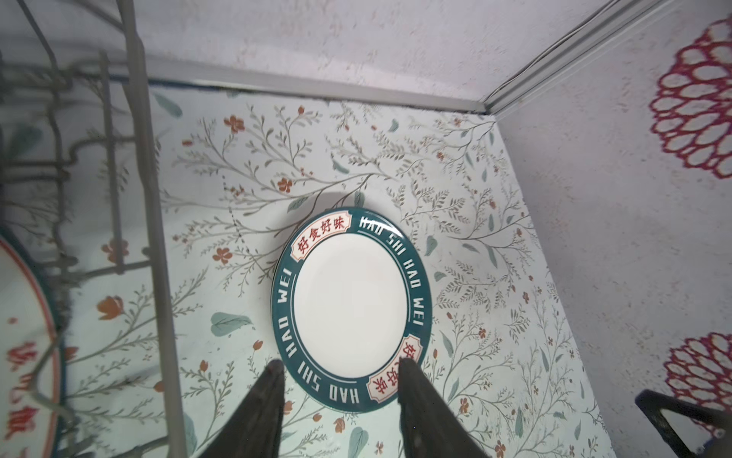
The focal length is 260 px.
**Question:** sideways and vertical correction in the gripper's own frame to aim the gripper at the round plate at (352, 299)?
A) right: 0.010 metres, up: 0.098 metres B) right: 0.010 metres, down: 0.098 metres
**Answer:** B

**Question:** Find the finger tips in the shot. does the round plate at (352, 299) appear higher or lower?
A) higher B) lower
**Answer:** A

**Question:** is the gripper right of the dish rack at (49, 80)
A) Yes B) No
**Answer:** A

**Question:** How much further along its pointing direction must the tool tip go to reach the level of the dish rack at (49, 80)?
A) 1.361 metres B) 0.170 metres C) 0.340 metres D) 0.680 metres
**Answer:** B

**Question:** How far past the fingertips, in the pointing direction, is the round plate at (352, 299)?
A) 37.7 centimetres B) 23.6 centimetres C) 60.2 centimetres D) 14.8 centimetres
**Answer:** D

